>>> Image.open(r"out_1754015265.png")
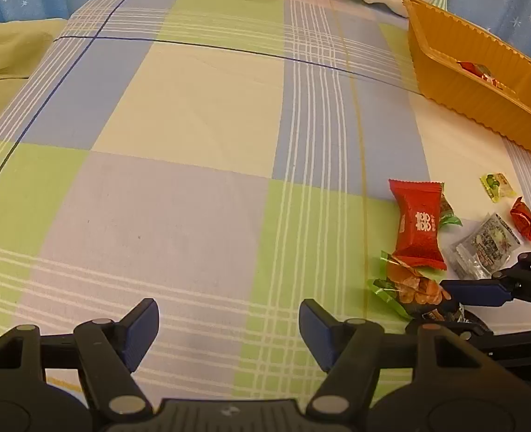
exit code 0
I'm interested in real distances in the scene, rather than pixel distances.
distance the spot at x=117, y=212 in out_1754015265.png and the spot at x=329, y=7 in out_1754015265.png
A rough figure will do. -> 447 millimetres.
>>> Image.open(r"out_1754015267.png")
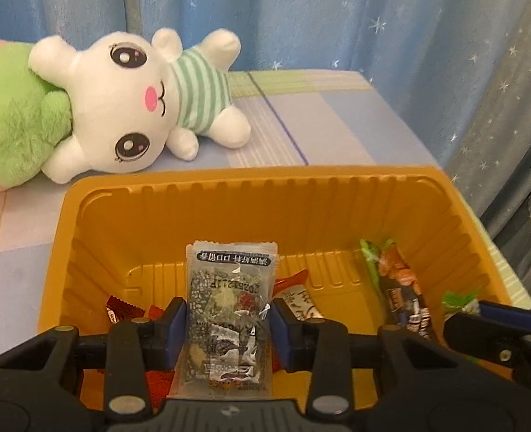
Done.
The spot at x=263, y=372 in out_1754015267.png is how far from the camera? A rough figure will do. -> 142 millimetres.
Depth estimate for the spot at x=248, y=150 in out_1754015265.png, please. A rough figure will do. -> 279 millimetres.
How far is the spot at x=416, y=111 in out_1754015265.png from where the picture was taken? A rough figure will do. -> 354 millimetres.
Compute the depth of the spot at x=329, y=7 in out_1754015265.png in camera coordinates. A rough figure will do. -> 465 millimetres.
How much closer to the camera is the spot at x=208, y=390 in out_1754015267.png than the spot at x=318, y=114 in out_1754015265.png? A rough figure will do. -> 183 millimetres.
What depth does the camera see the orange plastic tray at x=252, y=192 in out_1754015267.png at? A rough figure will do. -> 221 millimetres.
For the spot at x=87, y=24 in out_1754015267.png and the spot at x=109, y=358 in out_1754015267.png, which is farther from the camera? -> The spot at x=87, y=24 in out_1754015267.png.
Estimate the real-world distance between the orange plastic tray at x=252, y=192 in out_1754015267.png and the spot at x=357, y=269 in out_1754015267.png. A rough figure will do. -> 104 millimetres.
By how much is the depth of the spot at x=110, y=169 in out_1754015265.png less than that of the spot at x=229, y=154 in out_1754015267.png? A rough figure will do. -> 82 millimetres.
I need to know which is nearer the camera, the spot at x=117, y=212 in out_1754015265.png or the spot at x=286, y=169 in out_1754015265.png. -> The spot at x=117, y=212 in out_1754015265.png.
